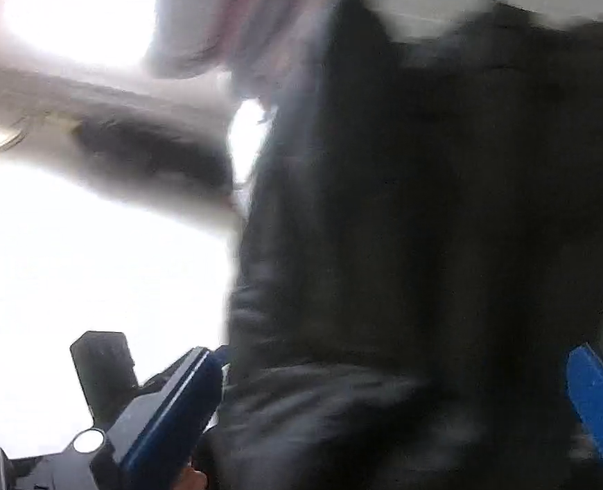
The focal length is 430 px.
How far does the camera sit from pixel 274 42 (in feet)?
2.892

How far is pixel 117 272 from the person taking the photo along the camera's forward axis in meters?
1.759

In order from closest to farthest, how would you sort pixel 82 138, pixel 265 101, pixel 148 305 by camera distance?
pixel 265 101, pixel 148 305, pixel 82 138

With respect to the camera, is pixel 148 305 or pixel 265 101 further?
pixel 148 305

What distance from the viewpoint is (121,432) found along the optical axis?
0.252 feet

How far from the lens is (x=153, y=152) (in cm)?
246.6

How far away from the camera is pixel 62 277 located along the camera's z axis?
1.587 m

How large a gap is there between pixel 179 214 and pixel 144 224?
0.873 feet

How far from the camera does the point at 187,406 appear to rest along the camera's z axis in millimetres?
93

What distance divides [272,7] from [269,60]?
131mm

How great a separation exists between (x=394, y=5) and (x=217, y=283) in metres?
1.521

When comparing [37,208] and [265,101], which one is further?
[37,208]

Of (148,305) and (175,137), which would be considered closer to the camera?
(148,305)

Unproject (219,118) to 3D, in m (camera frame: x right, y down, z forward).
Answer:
(-0.517, -0.746, 2.472)

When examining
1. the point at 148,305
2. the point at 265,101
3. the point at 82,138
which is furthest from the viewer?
the point at 82,138

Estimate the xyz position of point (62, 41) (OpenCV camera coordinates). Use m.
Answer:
(-1.540, -1.182, 2.091)

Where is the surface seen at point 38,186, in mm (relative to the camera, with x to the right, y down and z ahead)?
(-1489, -300, 2028)

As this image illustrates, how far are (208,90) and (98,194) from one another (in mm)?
877

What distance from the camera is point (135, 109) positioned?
92.63 inches

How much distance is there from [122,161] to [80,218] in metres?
0.609

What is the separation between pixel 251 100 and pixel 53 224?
1.407 m

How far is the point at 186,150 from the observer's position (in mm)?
2498

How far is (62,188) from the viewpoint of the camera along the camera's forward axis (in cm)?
211.7
